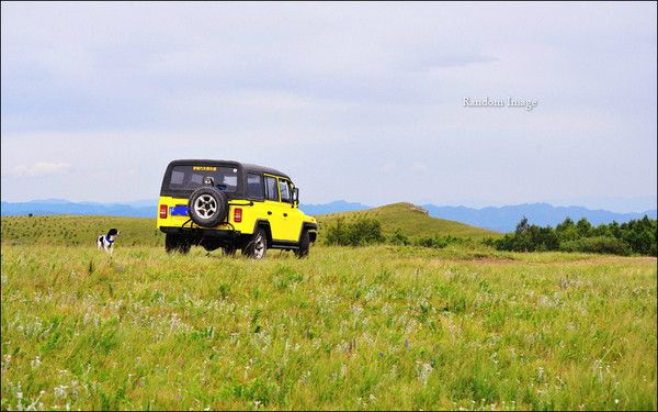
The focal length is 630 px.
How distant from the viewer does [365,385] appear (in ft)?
18.8

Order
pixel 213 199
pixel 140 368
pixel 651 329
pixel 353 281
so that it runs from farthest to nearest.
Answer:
pixel 213 199, pixel 353 281, pixel 651 329, pixel 140 368

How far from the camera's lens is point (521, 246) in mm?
55500

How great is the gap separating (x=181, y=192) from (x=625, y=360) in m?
12.3

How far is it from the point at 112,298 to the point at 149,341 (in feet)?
7.98

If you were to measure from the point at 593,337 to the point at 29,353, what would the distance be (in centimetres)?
672

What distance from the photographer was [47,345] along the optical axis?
6227 millimetres

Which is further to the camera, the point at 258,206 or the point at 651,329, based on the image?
the point at 258,206

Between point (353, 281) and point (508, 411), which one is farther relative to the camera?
point (353, 281)

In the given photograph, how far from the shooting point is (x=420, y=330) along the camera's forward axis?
8375 mm

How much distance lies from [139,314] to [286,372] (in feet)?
8.82

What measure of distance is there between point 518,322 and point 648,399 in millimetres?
3680

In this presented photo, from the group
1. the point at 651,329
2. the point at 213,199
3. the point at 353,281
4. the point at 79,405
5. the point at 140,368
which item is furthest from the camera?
the point at 213,199

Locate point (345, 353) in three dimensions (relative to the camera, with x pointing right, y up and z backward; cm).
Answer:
(18, -160, -684)

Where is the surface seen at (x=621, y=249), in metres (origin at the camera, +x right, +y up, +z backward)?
(20.01, -3.00, -43.06)

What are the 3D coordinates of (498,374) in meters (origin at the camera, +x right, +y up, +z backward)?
(1.70, -1.68, -6.30)

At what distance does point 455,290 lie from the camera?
435 inches

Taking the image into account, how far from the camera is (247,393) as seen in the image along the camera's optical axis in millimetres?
5441

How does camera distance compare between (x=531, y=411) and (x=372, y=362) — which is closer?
(x=531, y=411)

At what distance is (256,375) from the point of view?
609cm

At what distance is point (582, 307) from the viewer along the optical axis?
10.4 meters

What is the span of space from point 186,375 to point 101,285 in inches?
178

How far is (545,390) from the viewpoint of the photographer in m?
5.73
